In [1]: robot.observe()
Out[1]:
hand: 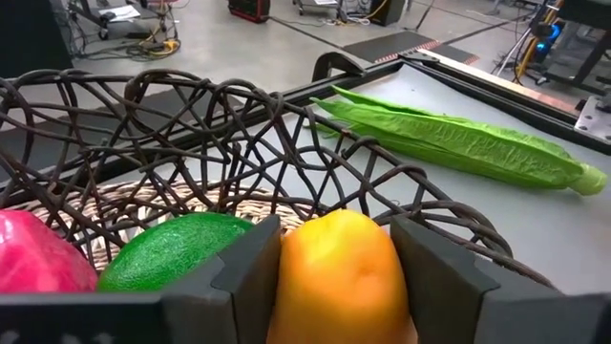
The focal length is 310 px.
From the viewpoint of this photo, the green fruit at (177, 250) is 13 cm away.
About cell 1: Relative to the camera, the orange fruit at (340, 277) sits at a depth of 8 cm.
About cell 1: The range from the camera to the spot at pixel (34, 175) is 17 cm.
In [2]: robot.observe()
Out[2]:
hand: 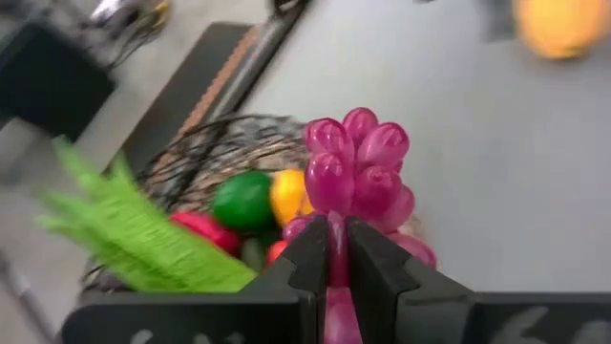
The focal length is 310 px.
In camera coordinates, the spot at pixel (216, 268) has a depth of 28 cm.
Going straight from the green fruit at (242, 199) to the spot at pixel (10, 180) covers 294 cm.
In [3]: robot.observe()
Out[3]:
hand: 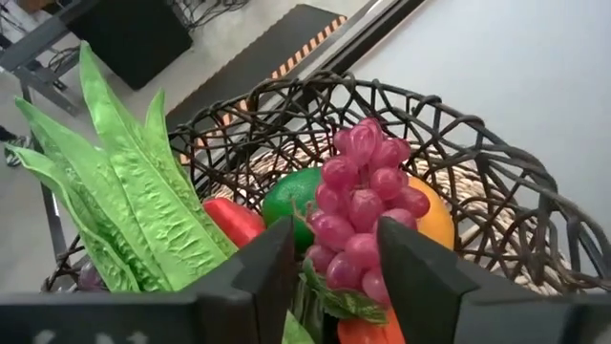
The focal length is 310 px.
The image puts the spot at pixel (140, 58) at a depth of 219 cm.
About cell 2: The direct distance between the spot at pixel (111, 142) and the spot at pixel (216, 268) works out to 219 cm.
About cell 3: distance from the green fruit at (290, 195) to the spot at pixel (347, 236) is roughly 8 cm
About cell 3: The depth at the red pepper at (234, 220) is 22 cm.
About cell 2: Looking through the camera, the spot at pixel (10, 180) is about 231 cm away.
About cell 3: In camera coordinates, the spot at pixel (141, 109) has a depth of 211 cm.
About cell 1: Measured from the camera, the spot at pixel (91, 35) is 249 cm away.
